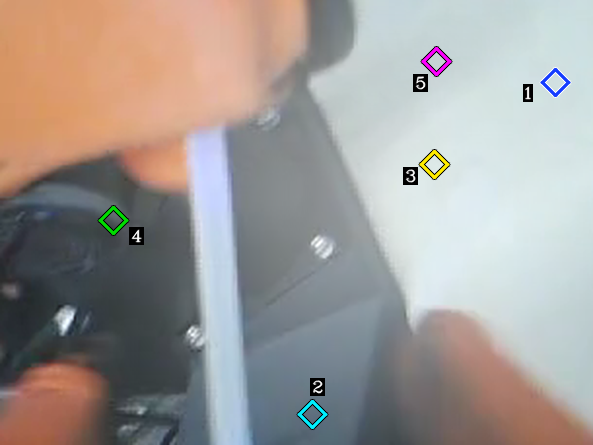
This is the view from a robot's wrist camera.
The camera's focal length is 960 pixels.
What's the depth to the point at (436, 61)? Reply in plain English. The point at (436, 61) sits about 0.417m away.
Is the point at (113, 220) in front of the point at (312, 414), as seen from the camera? yes
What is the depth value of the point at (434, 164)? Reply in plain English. It's about 0.402m away.
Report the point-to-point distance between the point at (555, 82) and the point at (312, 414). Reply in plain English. Roughly 0.165m.
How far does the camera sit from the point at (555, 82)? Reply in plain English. I'd say 0.380m.
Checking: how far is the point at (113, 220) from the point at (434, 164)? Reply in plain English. Just about 0.150m.
